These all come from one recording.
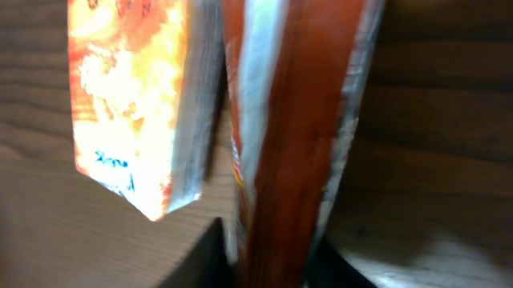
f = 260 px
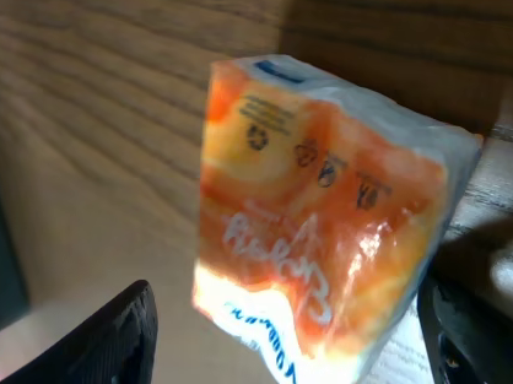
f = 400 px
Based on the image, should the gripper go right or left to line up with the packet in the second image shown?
right
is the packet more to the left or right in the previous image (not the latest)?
left
